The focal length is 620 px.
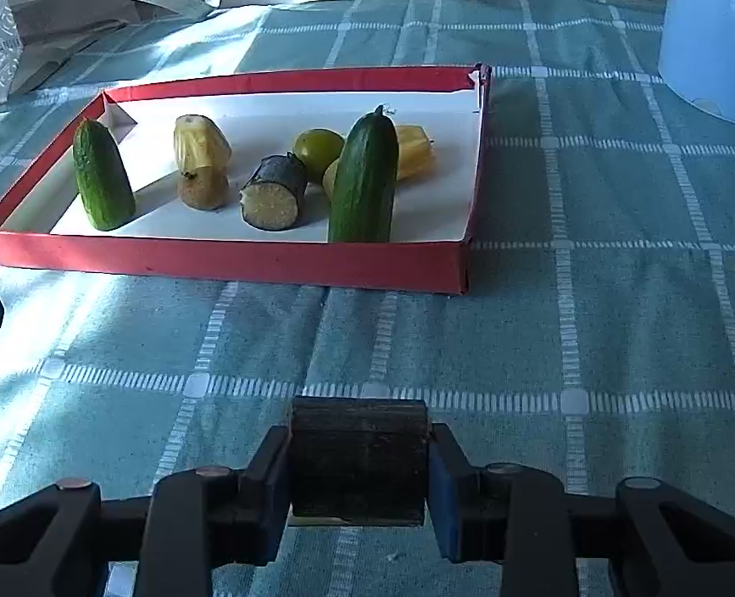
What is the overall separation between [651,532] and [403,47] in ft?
1.70

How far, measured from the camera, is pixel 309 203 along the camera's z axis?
38.4cm

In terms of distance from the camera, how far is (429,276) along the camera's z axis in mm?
315

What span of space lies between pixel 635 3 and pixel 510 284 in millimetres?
435

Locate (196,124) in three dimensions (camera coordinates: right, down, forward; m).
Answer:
(-0.111, -0.113, 0.392)

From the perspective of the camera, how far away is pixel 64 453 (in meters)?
0.28

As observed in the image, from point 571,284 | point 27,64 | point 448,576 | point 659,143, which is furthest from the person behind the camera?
point 27,64

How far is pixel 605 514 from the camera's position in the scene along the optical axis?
0.09 metres

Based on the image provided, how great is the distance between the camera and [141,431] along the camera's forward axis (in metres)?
0.29

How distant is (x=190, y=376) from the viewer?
12.03 inches

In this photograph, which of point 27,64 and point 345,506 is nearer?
point 345,506

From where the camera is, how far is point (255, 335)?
318 mm

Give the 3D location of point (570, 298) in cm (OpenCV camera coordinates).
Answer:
(10.4, 0.0, 31.4)

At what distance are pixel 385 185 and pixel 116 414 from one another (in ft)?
0.59

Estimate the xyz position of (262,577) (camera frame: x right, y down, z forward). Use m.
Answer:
(-0.041, 0.110, 0.231)

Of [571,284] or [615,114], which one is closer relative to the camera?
[571,284]

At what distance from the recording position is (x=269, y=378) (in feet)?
0.98

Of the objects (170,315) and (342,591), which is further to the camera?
(170,315)

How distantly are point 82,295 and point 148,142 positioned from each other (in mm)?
164

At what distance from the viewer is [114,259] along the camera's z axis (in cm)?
34.9

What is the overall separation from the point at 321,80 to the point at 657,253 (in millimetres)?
267

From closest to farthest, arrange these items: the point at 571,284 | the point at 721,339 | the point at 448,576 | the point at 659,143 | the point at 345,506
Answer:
the point at 345,506
the point at 448,576
the point at 721,339
the point at 571,284
the point at 659,143

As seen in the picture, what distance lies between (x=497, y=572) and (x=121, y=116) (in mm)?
453
